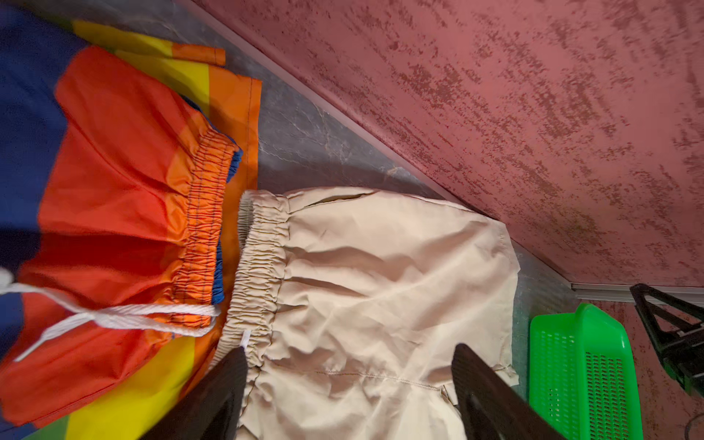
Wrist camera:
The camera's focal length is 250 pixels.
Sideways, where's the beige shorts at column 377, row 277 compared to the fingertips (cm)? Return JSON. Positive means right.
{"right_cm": 4.1}
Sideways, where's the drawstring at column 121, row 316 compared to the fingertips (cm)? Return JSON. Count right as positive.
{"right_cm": -14.5}
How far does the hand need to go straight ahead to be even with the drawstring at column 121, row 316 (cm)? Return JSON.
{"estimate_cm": 5.5}
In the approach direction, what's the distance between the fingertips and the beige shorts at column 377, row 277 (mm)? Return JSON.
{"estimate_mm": 204}
